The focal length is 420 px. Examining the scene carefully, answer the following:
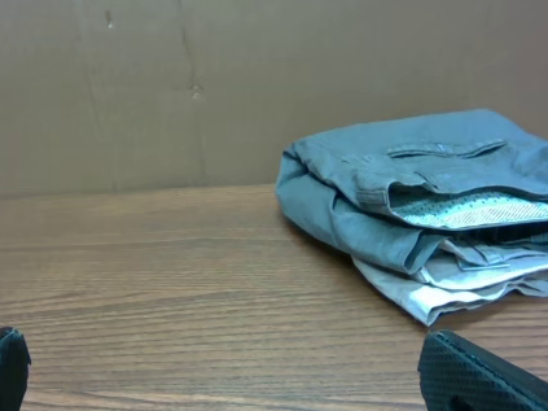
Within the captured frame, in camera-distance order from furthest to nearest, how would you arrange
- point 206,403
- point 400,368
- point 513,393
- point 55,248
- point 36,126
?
point 36,126, point 55,248, point 400,368, point 206,403, point 513,393

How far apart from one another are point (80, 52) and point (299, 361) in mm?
495

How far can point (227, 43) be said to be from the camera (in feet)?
1.853

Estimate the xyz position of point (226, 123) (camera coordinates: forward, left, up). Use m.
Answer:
(0.614, 0.071, 0.120)

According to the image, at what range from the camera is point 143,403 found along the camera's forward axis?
0.982 feet

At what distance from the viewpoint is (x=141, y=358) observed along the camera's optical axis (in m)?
0.338

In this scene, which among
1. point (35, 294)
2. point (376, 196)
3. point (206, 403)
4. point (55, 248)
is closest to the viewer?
point (206, 403)

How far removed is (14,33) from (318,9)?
41.5cm

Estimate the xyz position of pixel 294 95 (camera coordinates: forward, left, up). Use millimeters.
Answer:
(602, -28, 156)

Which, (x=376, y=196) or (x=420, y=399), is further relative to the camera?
(x=376, y=196)

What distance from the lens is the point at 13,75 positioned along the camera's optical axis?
0.563 metres

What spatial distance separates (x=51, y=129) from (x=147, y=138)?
149 mm

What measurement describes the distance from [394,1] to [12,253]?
0.581 m

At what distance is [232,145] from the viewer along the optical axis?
0.631m

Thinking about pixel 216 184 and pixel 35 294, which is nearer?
pixel 35 294

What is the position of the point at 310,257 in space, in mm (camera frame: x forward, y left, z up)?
(460, -37, -55)

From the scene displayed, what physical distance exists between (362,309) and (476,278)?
3.80 inches

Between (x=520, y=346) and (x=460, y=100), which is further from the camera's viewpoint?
(x=460, y=100)

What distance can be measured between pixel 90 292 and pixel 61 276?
5.3 centimetres

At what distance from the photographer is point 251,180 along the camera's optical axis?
2.157 feet

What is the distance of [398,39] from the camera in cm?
57.6

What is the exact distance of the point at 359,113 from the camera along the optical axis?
2.031 ft

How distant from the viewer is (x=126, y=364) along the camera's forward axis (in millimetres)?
331
